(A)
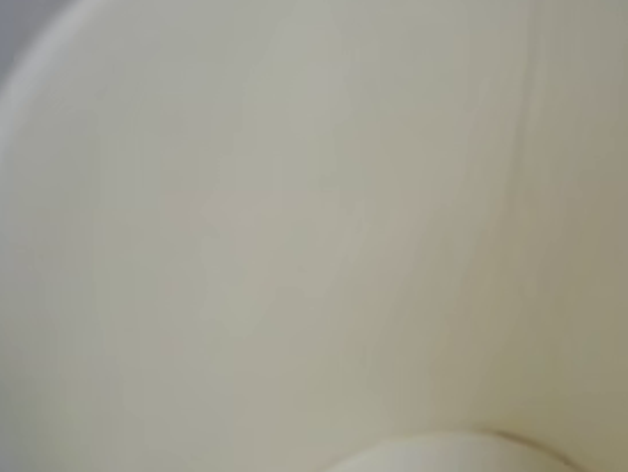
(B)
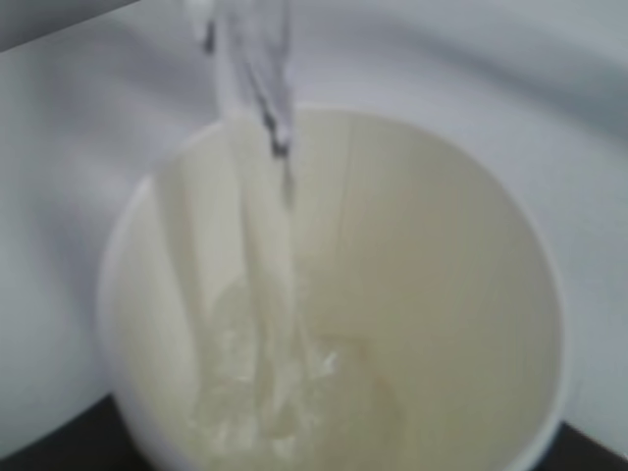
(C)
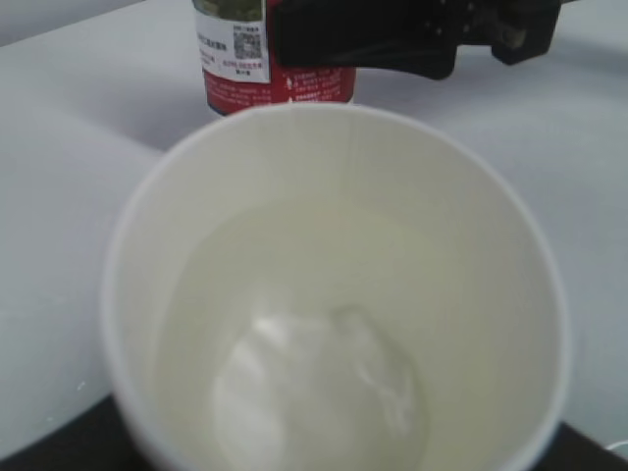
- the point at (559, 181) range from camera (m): 0.219
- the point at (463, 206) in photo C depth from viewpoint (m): 0.109
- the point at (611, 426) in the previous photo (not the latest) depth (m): 0.191
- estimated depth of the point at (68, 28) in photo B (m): 0.346
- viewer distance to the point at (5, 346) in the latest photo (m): 0.138
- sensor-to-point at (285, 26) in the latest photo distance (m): 0.146
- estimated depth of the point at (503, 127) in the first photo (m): 0.121
